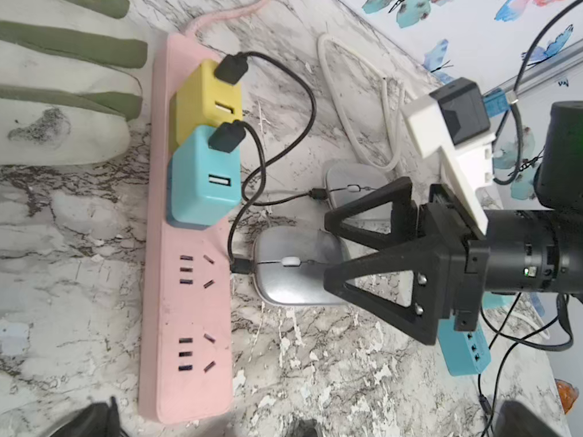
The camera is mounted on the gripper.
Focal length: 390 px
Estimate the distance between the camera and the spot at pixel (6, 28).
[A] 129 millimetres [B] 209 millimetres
B
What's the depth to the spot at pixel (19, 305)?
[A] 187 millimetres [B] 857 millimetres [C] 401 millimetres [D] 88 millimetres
A
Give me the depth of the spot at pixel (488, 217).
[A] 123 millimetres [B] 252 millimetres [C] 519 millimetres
B
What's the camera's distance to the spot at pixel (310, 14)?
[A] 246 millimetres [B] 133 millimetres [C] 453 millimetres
C
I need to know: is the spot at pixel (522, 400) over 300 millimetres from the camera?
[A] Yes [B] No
A
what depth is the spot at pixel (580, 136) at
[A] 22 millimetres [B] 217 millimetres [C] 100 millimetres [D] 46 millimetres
B
